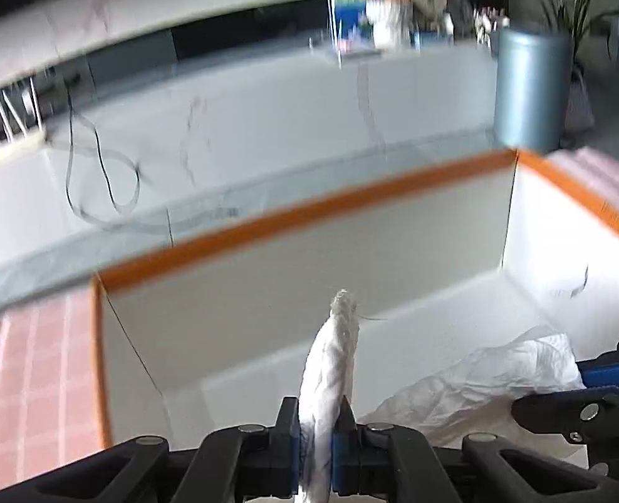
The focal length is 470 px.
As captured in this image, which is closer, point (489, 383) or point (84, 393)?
point (489, 383)

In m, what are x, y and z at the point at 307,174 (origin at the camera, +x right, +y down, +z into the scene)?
(-0.005, -0.230, 1.385)

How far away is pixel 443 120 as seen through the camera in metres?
1.47

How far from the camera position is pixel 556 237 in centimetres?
29.0

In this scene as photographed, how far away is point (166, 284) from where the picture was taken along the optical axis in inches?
10.53

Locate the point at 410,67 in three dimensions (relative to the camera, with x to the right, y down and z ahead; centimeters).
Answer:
(30.3, -56.8, 133.9)

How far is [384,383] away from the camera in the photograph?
29.0cm

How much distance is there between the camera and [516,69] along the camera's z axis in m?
1.25

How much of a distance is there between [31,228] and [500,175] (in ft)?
4.35

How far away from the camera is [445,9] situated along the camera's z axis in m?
1.41

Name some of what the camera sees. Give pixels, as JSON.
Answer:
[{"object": "round cream fabric slipper", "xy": [329, 379]}]

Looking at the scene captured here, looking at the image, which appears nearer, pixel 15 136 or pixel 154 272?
pixel 154 272

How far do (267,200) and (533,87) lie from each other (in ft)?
2.88

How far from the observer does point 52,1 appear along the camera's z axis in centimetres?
110.5

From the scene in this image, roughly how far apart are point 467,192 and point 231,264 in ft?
0.56

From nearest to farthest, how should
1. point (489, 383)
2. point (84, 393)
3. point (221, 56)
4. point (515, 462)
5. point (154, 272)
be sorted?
1. point (515, 462)
2. point (489, 383)
3. point (154, 272)
4. point (84, 393)
5. point (221, 56)

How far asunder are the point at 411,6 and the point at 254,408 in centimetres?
141.8

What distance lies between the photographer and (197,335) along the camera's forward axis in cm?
29.5
